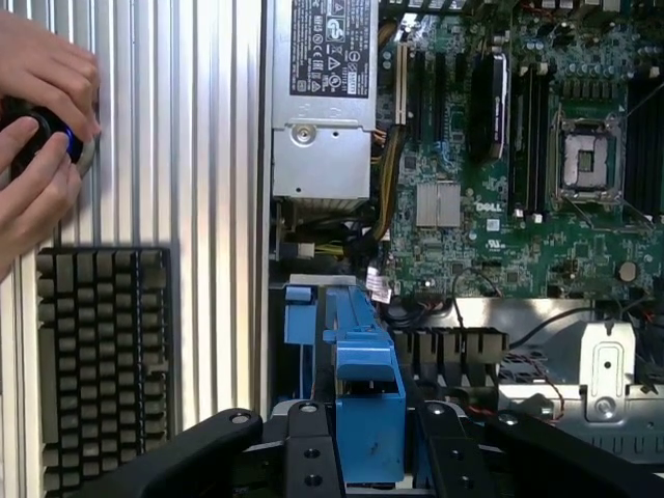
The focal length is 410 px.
Along the camera's viewing axis, the surface at (206, 306) is 434 mm out.
Along the camera's viewing axis, the surface at (330, 208) is 321 mm out.
Along the camera's viewing axis, the surface at (349, 181) is 265 mm out.
Along the camera's viewing axis, the surface at (273, 165) is 262 mm out.
